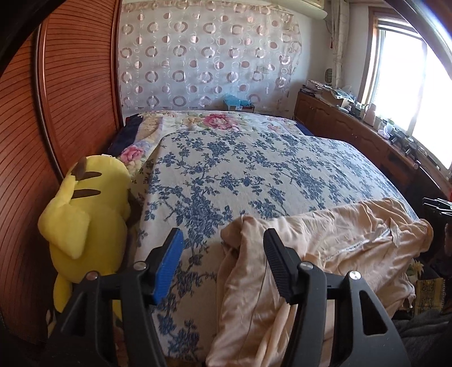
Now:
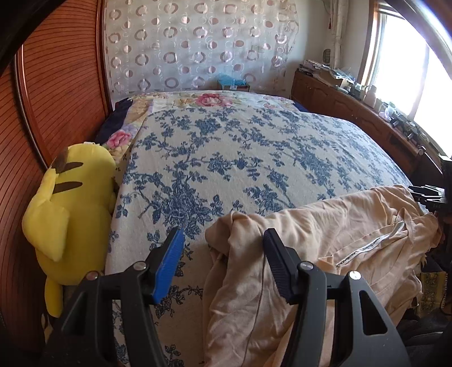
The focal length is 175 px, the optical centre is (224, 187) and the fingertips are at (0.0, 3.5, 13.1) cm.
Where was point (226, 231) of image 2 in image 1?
[237, 230]
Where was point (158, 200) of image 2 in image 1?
[180, 208]
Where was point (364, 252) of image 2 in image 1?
[347, 251]
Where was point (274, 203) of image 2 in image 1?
[272, 213]
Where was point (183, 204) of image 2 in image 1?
[201, 211]
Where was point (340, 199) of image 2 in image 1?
[328, 210]
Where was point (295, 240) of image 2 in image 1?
[290, 238]
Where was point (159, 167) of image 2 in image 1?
[179, 182]
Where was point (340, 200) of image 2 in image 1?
[328, 211]
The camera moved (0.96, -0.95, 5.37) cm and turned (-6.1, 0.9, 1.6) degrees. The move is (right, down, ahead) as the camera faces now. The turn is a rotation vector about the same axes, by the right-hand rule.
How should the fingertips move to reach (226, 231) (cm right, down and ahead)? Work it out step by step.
In image 1: (237, 230)
Lens distortion: small
Corrected for the turn = (237, 230) rotated by (6.1, -0.9, -1.6) degrees = (235, 210)
Parallax in y = 210 - 231 = -21 px
Pixels from centre = 210 - 187 = 23 px
Depth = (focal length * move down - pixels from centre * move ahead) / parallax = (175 * (-0.95) - 23 * 5.37) / (-21) = (-166.25 - 123.51) / (-21) = -289.76 / (-21) = 13.8 cm
Right of the camera = (x - centre x) * depth / focal length = (226 - 224) * 13.8 / 175 = 0.2 cm
Down from the camera = (y - centre y) * depth / focal length = (231 - 187) * 13.8 / 175 = 3.5 cm
From the fingertips = (right, down, depth) - fingertips = (0.2, 3.5, 13.8) - (0.0, 3.5, 13.1) = (0.2, 0.0, 0.7) cm
If I closed now, would that point be between the fingertips? maybe
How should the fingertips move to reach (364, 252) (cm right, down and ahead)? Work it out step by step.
In image 1: (347, 251)
Lens distortion: too large to triangulate
Estimated depth: about 13.6 cm
Right of the camera: about 15.5 cm
Down from the camera: about 7.2 cm
From the fingertips = (right, down, depth) - fingertips = (15.5, 7.2, 13.6) - (0.0, 3.5, 13.1) = (15.5, 3.7, 0.5) cm
If I closed now, would that point be between the fingertips? no
